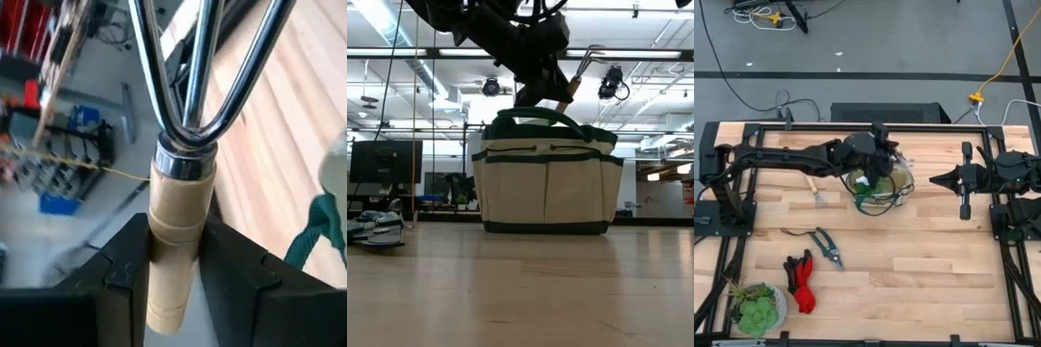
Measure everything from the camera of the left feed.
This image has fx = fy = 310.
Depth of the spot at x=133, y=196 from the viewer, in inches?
99.3 in
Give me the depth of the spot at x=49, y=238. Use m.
4.167 m
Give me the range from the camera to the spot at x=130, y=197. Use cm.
255.0 cm
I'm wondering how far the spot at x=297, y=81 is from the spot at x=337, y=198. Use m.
0.235 m
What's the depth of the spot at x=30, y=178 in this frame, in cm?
296.7 cm
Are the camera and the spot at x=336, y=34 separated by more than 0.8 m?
No
